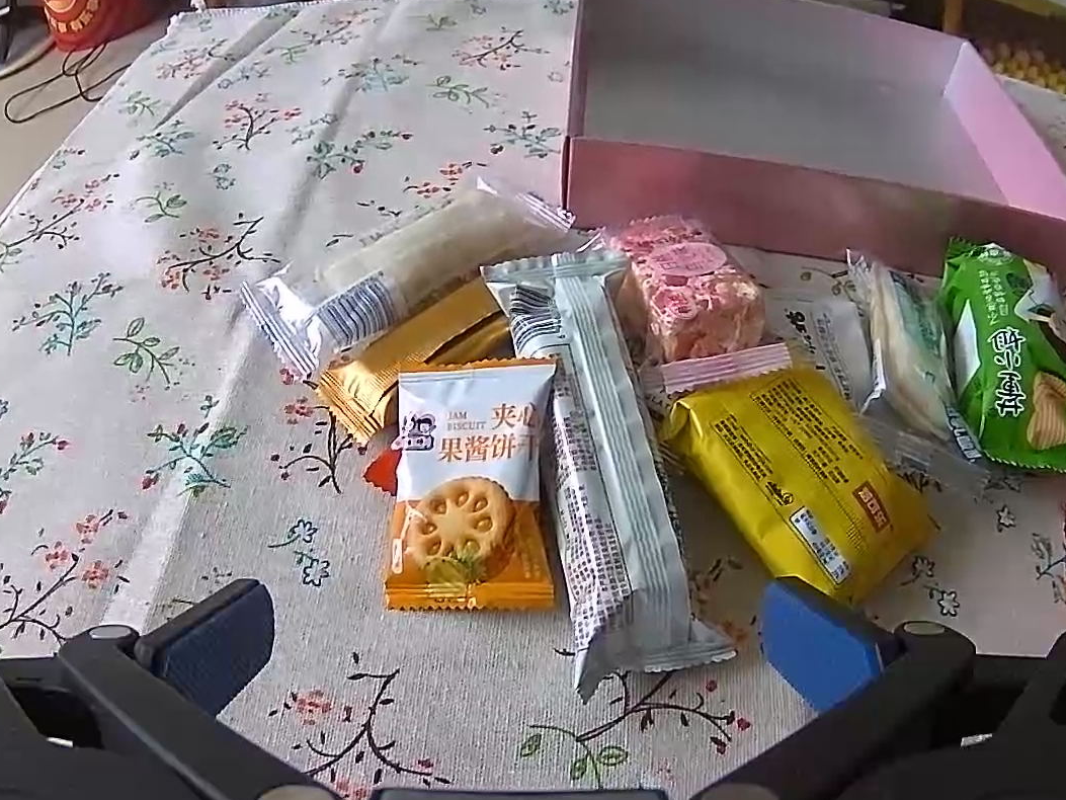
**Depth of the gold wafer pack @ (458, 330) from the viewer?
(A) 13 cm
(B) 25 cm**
(B) 25 cm

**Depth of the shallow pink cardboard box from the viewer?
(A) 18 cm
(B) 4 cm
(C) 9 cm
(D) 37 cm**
(D) 37 cm

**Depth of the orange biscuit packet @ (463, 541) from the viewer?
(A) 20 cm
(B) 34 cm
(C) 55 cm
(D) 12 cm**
(A) 20 cm

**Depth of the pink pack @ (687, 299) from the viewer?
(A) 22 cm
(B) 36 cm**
(A) 22 cm

